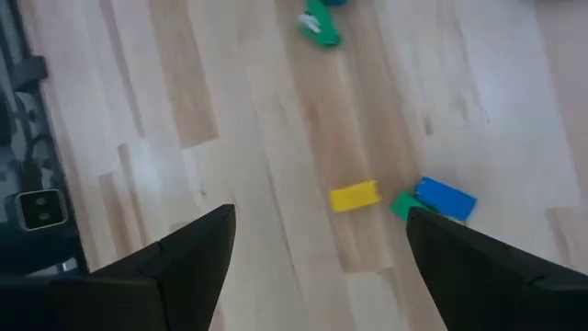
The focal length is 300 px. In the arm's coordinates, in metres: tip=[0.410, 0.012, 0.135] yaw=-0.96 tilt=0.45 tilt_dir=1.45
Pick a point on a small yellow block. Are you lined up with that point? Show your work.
Small yellow block: at (358, 196)
Going straight down, the gripper lands at: (365, 180)
Error right in the picture ~ -0.004 m
Error up in the picture ~ -0.012 m
Picture right, in the arm's axes = (cos(yaw), sin(yaw)) = (cos(-0.96), sin(-0.96)) = (0.574, -0.819)
Picture up, in the arm's axes = (-sin(yaw), cos(yaw)) = (0.819, 0.574)
Move = error right * picture right + error up * picture up = -0.004 * (0.574, -0.819) + (-0.012) * (0.819, 0.574) = (-0.012, -0.004) m
Goal = tip + move = (0.410, 0.012) + (-0.012, -0.004) = (0.398, 0.008) m
Distance to move = sqrt((-0.012)**2 + (-0.004)**2) = 0.013 m
Lined up (within 0.02 m)? 0.013 < 0.02, so yes
